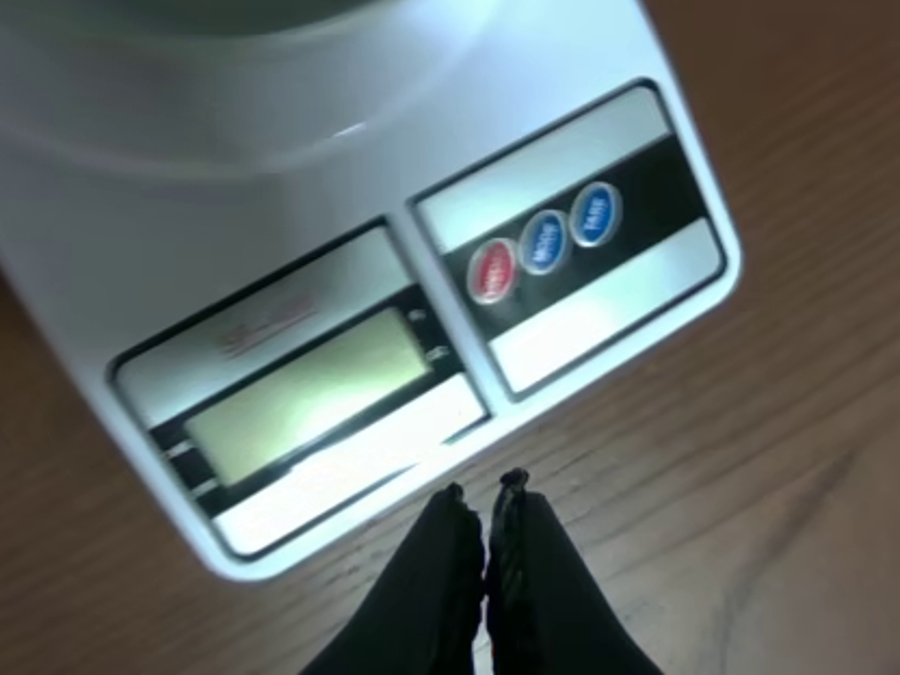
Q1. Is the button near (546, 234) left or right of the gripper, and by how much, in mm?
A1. 14 millimeters to the right

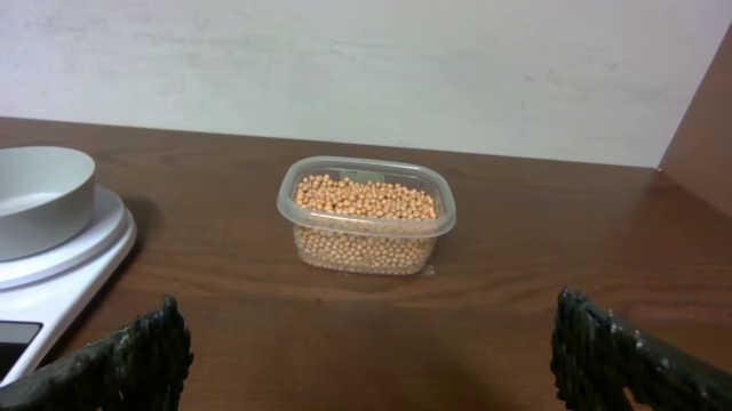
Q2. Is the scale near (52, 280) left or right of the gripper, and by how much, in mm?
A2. 242 millimeters to the left

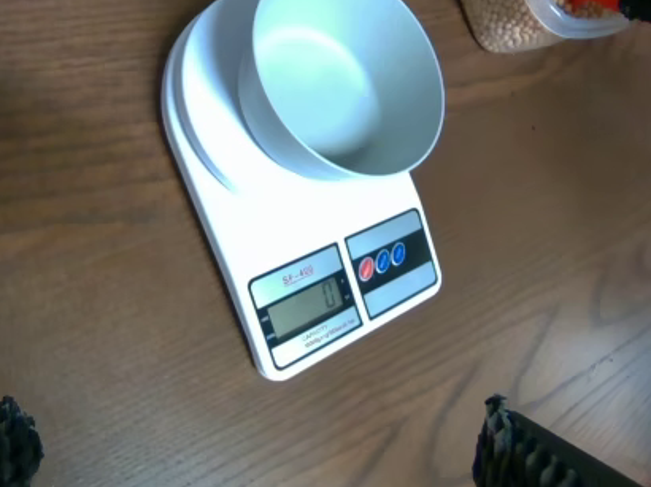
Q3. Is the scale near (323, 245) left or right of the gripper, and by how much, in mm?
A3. 38 millimeters to the right

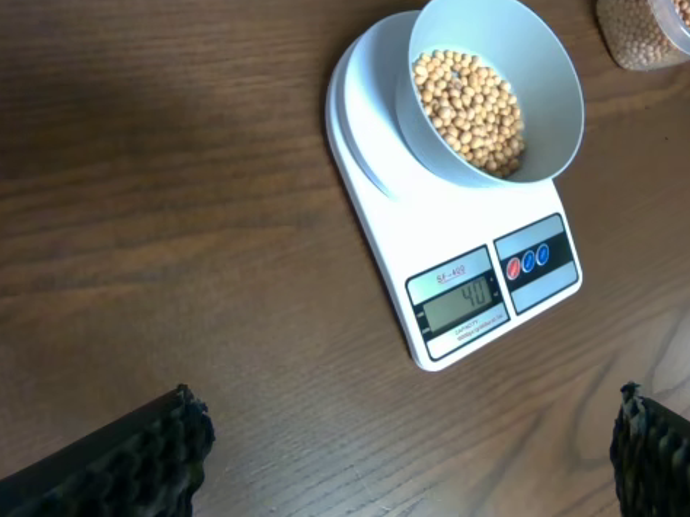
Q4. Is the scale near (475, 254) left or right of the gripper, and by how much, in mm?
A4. 40 millimeters to the right

